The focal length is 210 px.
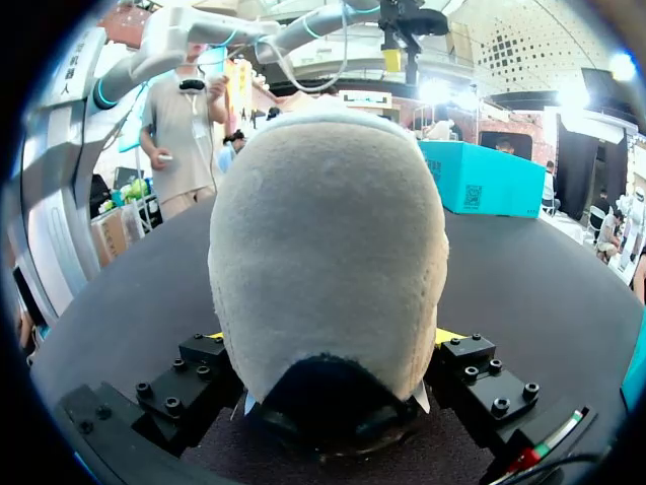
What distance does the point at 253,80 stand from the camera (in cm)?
337.8

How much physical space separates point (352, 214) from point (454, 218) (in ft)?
1.19

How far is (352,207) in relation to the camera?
4.9 centimetres

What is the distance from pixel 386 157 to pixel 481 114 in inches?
241.42

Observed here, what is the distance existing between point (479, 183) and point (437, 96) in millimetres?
5483

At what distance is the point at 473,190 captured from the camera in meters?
0.33

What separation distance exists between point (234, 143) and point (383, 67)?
13.916 ft

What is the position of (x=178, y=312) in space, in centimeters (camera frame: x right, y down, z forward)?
(-13.1, 6.1, 15.3)

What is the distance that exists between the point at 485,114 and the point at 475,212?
19.091 feet

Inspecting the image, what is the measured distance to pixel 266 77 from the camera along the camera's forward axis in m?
4.09

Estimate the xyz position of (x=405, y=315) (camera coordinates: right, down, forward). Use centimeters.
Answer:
(2.1, 1.9, 5.1)

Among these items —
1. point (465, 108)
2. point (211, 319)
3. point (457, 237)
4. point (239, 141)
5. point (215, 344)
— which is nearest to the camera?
point (215, 344)

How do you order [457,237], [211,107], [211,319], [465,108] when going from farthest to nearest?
[465,108]
[211,107]
[457,237]
[211,319]

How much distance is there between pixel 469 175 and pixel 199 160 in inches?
41.13

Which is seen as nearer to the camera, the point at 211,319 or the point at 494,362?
the point at 494,362

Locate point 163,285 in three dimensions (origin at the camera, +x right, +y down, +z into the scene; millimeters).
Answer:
(-182, 47, 189)

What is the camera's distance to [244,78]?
311.9cm

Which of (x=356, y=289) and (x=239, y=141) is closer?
(x=356, y=289)

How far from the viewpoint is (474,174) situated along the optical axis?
311mm

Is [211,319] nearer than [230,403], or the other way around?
[230,403]

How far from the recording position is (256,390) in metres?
0.06

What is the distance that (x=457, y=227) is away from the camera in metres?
0.29

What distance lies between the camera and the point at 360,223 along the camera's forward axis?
5.0 cm
